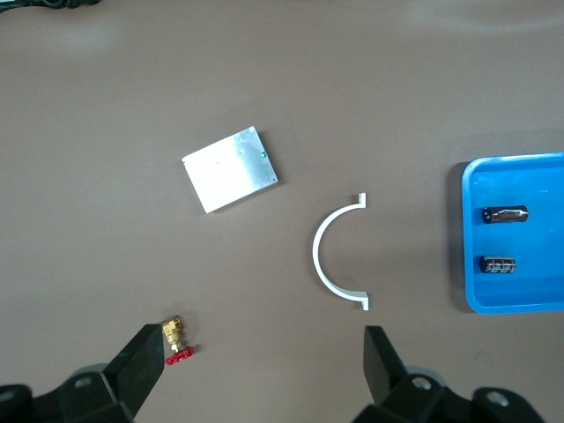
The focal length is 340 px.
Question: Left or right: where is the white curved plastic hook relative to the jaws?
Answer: Right

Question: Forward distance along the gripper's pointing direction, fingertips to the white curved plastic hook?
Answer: About 411mm

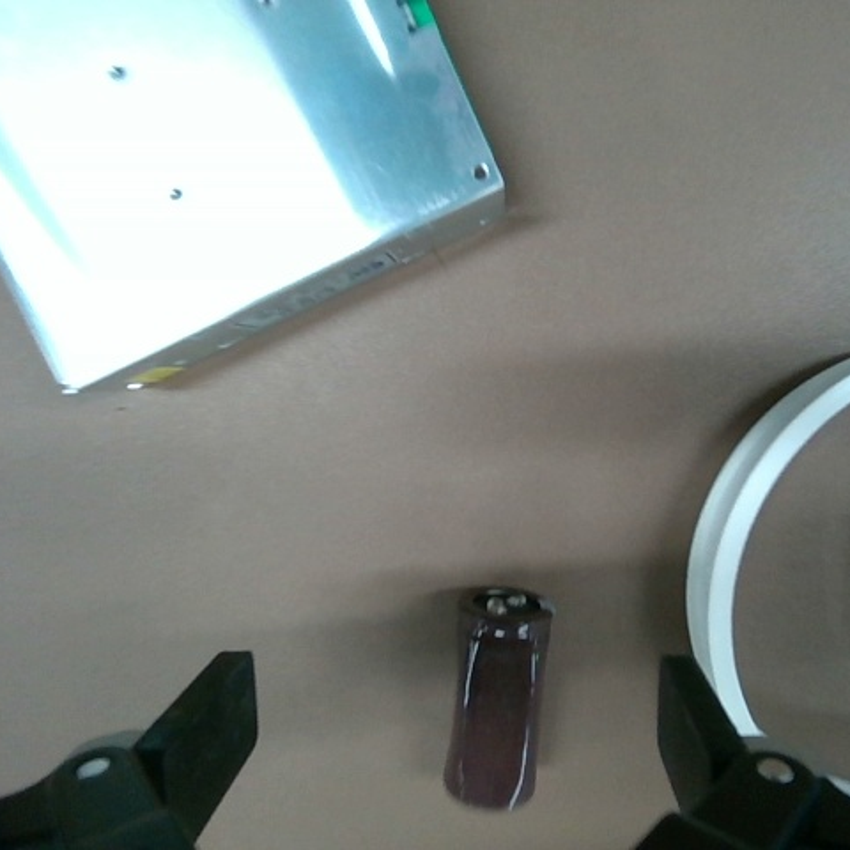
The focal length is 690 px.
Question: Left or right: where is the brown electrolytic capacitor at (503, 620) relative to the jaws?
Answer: Right

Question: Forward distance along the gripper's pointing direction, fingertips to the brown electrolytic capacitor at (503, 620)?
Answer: About 39mm

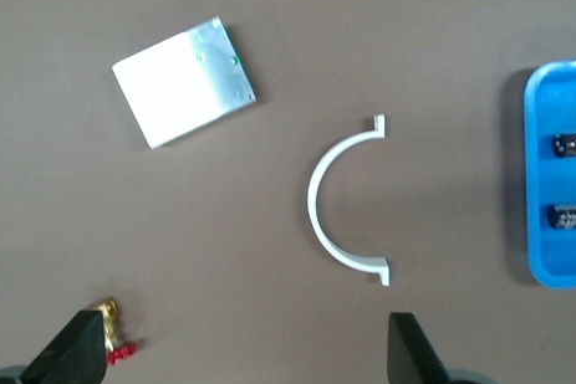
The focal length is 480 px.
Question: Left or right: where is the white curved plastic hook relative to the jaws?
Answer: Right

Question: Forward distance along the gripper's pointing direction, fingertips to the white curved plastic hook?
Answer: About 394mm

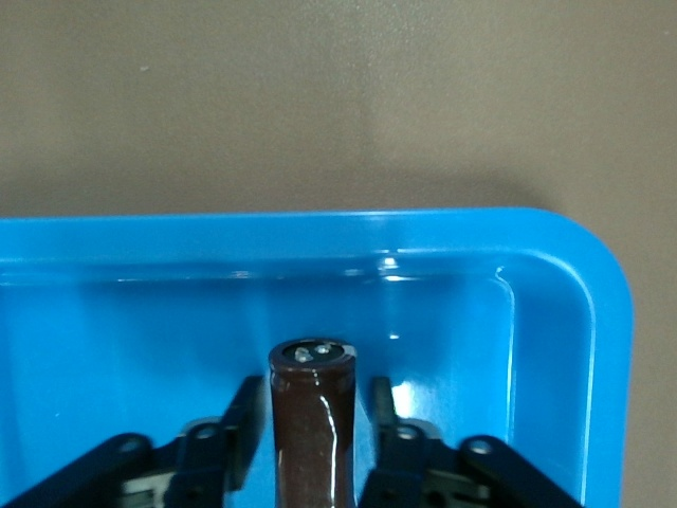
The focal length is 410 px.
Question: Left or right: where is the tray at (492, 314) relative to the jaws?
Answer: Right

